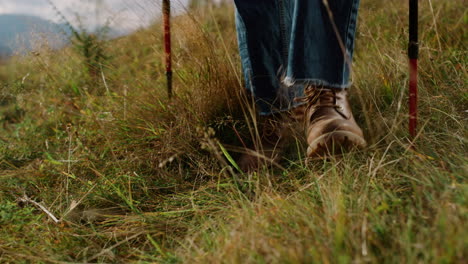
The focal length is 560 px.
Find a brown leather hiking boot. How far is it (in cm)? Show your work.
Location: (330, 122)
Edge pixels: (315, 87), (340, 152)
Size in pixels = √((340 − 315)² + (152 − 87)²) = 70 px
True size ≈ 12.9 cm
Depth = focal length × true size / size in pixels = 560 × 12.9 / 70 = 103.2 cm
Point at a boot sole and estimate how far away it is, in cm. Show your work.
Location: (335, 144)
Edge pixels: (307, 149), (363, 139)
Size in pixels = √((363 − 307)² + (149 − 139)²) = 57 px
True size ≈ 10.3 cm
Depth = focal length × true size / size in pixels = 560 × 10.3 / 57 = 101.2 cm
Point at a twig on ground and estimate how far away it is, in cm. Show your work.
Location: (40, 207)
Edge pixels: (21, 197), (59, 220)
Size in pixels = √((59 − 21)² + (220 − 197)²) = 44 px
True size ≈ 8.7 cm
Depth = focal length × true size / size in pixels = 560 × 8.7 / 44 = 110.7 cm
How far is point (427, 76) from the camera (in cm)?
128.6
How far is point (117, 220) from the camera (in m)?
1.025
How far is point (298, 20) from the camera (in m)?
1.021
